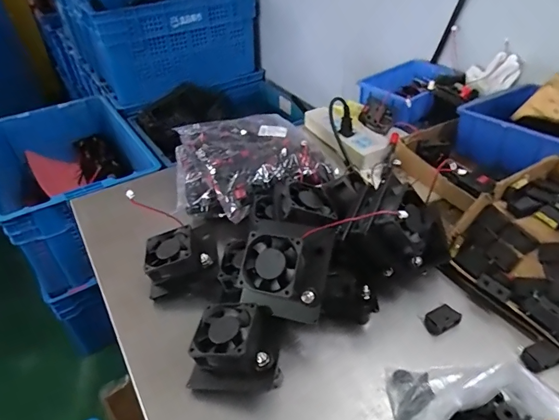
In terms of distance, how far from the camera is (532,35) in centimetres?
77.9

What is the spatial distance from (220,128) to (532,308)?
481 millimetres

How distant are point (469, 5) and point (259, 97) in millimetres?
879

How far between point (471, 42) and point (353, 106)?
26.8cm

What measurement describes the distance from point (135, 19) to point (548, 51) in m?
1.075

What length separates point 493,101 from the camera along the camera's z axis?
0.685 metres

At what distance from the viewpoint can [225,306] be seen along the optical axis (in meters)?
0.425

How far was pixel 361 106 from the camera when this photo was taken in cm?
84.1

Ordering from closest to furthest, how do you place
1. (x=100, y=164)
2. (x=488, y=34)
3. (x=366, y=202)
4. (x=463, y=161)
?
(x=366, y=202)
(x=463, y=161)
(x=488, y=34)
(x=100, y=164)

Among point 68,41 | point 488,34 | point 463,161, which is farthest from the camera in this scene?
point 68,41

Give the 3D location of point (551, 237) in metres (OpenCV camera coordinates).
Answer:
(0.315, 0.032, 0.461)

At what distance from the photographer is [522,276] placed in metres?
0.459

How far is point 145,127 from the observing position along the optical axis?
1270mm

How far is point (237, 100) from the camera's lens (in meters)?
1.511

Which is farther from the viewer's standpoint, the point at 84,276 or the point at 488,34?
the point at 84,276

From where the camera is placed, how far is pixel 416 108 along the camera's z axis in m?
0.787

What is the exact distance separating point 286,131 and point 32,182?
1354mm

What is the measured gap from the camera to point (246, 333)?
0.390 meters

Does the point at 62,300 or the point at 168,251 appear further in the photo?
the point at 62,300

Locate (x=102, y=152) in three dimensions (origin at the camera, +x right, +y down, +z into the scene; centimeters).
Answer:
(-62.1, -20.2, 139.9)

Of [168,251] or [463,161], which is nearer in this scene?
[168,251]

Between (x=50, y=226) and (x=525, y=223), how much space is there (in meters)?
1.039

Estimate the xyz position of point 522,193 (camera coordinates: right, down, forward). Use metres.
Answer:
(0.315, -0.022, 0.516)
